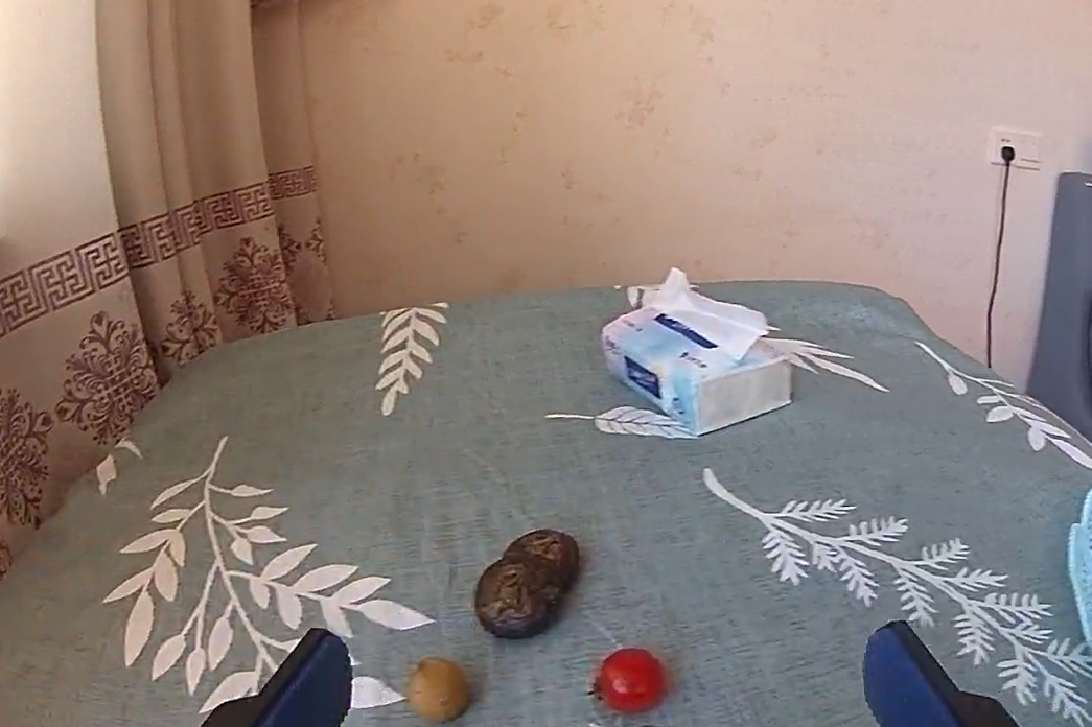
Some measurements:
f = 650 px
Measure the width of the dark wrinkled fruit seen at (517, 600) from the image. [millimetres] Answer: 41 mm.
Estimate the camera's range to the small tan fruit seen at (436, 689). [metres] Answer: 0.250 m.
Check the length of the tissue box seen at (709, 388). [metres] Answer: 0.149 m.
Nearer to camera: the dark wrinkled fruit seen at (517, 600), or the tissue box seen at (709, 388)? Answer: The dark wrinkled fruit.
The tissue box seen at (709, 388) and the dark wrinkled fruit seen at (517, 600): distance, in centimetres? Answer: 21.2 cm.
